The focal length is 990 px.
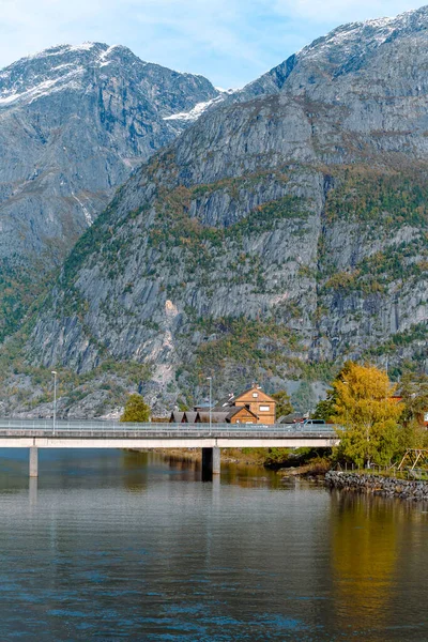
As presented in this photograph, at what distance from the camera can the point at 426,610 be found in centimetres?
6288

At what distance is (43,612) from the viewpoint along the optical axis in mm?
60531

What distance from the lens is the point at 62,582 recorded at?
68.6 m

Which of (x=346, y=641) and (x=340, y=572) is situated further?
(x=340, y=572)

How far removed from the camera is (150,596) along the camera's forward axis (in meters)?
64.9

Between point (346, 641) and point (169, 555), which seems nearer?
point (346, 641)

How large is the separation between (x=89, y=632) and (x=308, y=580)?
1971 centimetres

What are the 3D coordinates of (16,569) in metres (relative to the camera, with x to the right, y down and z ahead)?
(-14.49, 18.26, 72.62)

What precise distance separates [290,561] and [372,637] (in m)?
21.1

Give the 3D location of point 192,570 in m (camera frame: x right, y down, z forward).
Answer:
(-1.63, 18.53, 73.38)

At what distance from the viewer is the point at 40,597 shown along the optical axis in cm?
6419

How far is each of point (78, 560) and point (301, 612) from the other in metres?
21.7

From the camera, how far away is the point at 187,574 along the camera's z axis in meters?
72.1

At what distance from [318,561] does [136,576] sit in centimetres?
1550

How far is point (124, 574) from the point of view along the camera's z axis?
71.5 metres

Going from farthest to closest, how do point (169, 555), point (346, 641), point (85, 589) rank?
point (169, 555), point (85, 589), point (346, 641)

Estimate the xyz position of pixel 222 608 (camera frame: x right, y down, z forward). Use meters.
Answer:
(0.51, 18.08, 62.28)

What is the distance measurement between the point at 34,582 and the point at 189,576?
36.3ft

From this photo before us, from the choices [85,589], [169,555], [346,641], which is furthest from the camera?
[169,555]

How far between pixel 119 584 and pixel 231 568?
10.2m

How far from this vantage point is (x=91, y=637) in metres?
55.8

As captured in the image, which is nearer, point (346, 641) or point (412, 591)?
point (346, 641)
